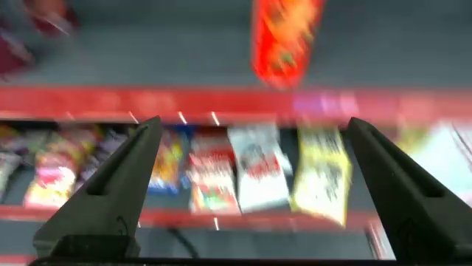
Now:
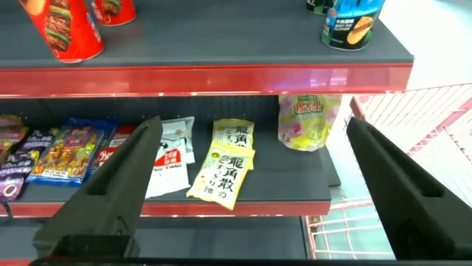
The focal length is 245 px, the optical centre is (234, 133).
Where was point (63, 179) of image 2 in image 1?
[159, 186]
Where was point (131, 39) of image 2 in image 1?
[324, 55]
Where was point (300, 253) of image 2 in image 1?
[367, 255]
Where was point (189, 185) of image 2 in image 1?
[289, 194]
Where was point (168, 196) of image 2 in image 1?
[270, 204]
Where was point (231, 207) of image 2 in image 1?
[342, 219]
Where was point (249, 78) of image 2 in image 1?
out of view
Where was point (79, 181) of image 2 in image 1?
[175, 188]
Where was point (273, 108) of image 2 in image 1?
hidden
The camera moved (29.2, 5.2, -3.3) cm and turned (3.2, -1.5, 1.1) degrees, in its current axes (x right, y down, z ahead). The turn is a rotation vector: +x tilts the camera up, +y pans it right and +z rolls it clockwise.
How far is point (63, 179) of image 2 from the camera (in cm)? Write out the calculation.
Same point in image 1: (159, 186)
Lens distortion: small
Without the rotation = (159, 186) rotated by (-3.2, 1.5, -1.1) degrees = (166, 201)
Parallax in x = 166 − 63 = 103 px
Pixels from centre = 166 − 234 = -68 px
Depth = (focal length × move right − pixels from centre × move ahead) / parallax = (245 × 29.2 − (-68) × (-3.3)) / 103 = (7154 − 224.4) / 103 = 6929.6 / 103 = 67.3 cm
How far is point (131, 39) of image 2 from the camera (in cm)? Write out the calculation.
Same point in image 1: (324, 55)
Lens distortion: small
Without the rotation = (324, 55) rotated by (-3.2, 1.5, -1.1) degrees = (328, 67)
Parallax in x = 328 − 131 = 197 px
Pixels from centre = 328 − 234 = 94 px
Depth = (focal length × move right − pixels from centre × move ahead) / parallax = (245 × 29.2 − 94 × (-3.3)) / 197 = (7154 − (-310.2)) / 197 = 7464.2 / 197 = 37.9 cm
